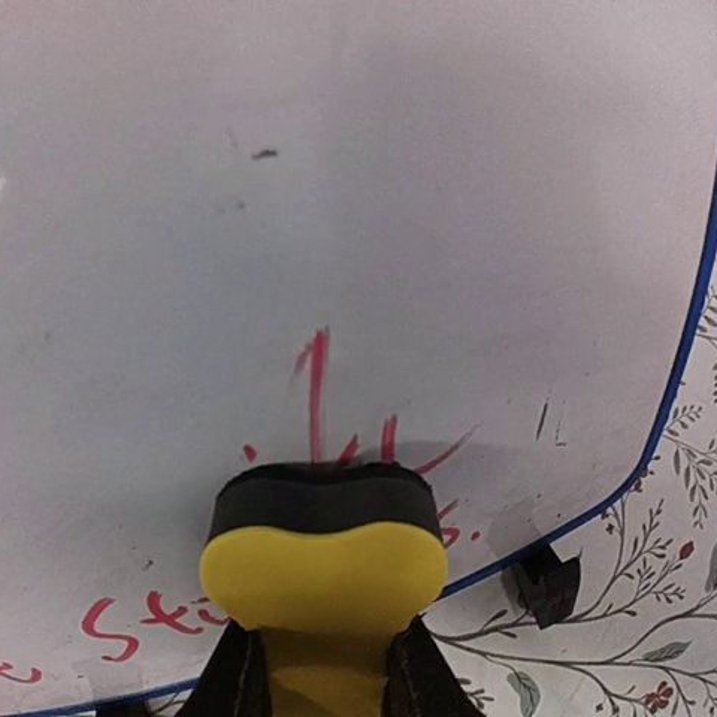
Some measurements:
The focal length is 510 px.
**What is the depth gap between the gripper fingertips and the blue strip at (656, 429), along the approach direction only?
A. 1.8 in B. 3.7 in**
A.

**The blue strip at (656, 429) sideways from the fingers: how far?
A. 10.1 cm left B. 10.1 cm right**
B.

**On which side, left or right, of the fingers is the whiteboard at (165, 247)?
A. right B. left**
B.

